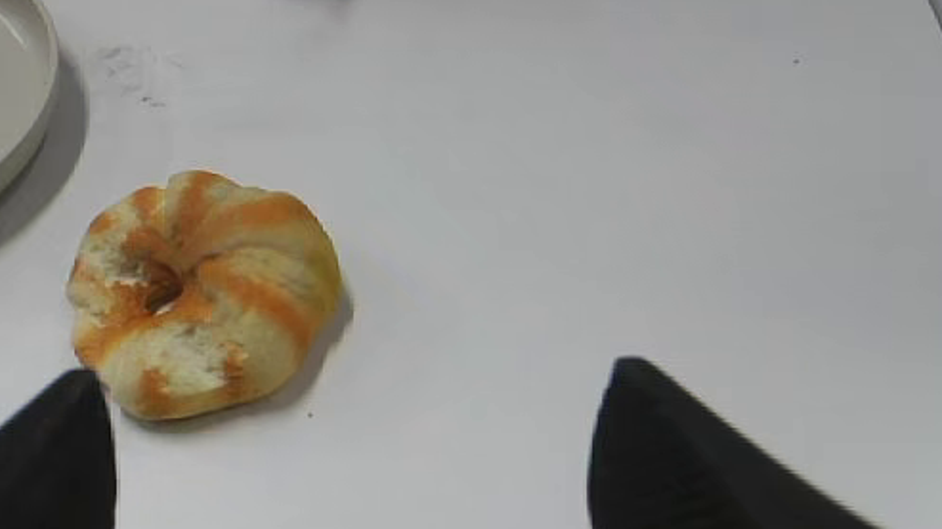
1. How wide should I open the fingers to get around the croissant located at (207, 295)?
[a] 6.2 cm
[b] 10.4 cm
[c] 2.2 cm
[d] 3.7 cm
b
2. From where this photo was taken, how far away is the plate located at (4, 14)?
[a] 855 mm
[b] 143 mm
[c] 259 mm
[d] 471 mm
d
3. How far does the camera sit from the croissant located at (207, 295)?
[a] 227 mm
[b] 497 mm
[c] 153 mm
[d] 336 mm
d
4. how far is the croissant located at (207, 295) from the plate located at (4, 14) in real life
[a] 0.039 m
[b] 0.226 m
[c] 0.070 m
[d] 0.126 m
b
